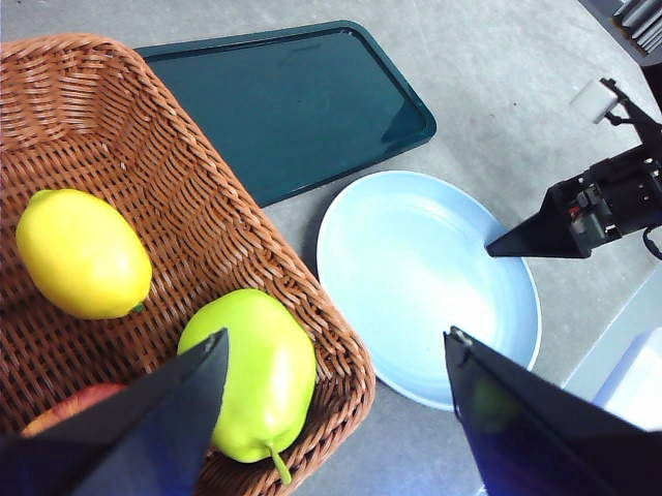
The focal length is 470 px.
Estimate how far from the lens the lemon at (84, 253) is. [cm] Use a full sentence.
The lemon at (84, 253) has a depth from the camera of 23.4 centimetres.
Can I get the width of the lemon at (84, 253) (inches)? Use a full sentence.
Width-wise, the lemon at (84, 253) comes in at 3.0 inches.
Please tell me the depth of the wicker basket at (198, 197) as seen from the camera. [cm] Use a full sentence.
The distance from the camera to the wicker basket at (198, 197) is 29.8 centimetres.
